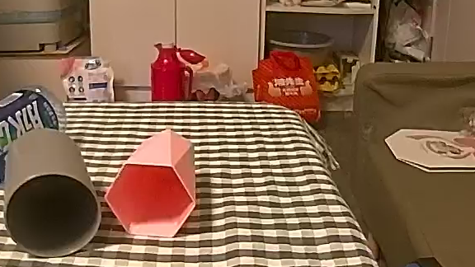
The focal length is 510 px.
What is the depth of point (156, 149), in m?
0.41
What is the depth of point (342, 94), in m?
2.11
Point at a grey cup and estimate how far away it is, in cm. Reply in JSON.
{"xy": [52, 204], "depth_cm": 40.6}
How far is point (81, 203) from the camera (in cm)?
38.7
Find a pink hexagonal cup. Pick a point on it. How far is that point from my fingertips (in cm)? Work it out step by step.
Where the fingertips would meet: at (192, 249), depth ≈ 12.9 cm
Pink hexagonal cup: at (152, 194), depth ≈ 39.4 cm
Ahead = object depth - fingertip depth = 39.4 - 12.9 = 26.5 cm
Right of the fingertips ≈ -2.8 cm
Down from the fingertips ≈ 2.9 cm
Straight-line distance = sqrt(ahead^2 + right^2 + down^2) = sqrt(26.5^2 + (-2.8)^2 + 2.9^2) = 26.8 cm
